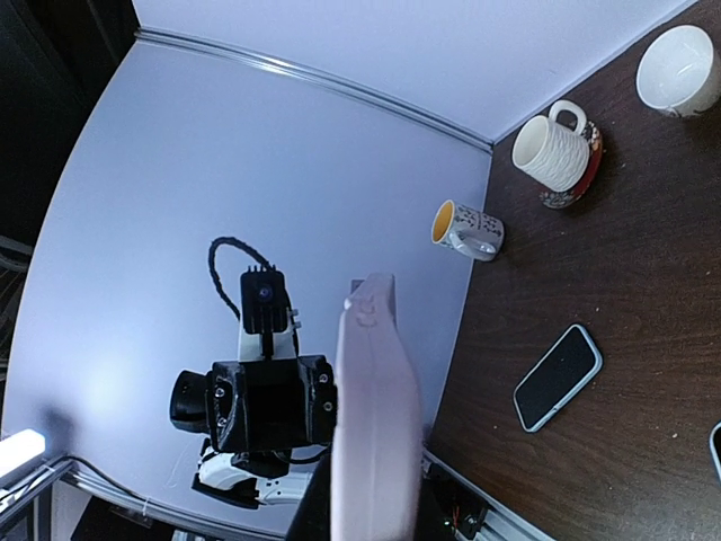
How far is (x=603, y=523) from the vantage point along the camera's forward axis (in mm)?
287

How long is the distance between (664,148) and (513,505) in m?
0.507

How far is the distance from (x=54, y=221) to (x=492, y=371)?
926mm

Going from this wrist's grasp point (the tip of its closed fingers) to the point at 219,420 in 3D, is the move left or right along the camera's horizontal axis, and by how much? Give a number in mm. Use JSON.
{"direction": "left", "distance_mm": 104}

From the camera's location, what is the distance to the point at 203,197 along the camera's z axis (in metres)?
0.728

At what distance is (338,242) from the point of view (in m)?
0.788

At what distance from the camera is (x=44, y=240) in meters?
0.620

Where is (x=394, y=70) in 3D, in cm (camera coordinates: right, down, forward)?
(6.2, -42.5, 75.1)

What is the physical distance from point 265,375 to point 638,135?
0.528 m

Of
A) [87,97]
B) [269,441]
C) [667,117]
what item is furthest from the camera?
[87,97]

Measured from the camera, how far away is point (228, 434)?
0.231 meters

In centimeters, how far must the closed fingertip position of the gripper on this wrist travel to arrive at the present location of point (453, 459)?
61.4

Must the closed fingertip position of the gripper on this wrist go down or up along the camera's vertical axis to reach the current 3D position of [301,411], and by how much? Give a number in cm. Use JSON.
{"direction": "down", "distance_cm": 4.6}

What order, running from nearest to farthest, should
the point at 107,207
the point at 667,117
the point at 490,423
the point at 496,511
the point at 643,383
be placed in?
1. the point at 643,383
2. the point at 667,117
3. the point at 496,511
4. the point at 490,423
5. the point at 107,207

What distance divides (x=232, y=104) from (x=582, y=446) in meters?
0.891

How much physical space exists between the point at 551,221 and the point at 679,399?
360 mm

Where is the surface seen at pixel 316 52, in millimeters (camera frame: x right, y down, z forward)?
(-111, -474, 749)

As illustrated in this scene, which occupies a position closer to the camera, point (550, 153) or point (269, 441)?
point (269, 441)

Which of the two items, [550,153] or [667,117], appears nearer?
[667,117]

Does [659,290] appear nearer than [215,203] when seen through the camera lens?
Yes

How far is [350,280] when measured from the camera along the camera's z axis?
2.572ft

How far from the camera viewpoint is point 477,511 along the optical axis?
475mm

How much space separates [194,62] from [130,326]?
0.612 meters

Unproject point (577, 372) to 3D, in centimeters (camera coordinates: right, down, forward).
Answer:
(25.8, 12.8, 40.8)

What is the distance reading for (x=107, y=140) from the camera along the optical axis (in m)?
0.682

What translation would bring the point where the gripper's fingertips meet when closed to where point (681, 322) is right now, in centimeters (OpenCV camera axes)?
(31.6, 0.1, 20.1)

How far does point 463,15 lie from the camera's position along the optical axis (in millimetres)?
550
